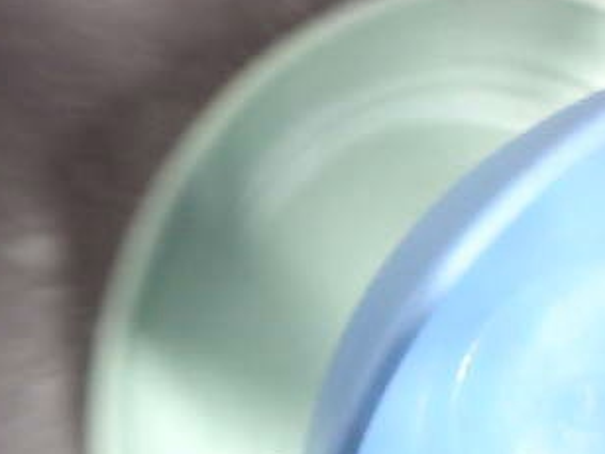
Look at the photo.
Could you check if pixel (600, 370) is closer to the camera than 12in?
yes

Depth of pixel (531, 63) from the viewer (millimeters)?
230mm

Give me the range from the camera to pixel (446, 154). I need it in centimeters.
23cm

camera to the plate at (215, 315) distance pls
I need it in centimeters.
20cm

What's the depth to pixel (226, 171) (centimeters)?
21cm

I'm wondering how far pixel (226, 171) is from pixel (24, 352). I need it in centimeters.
6cm

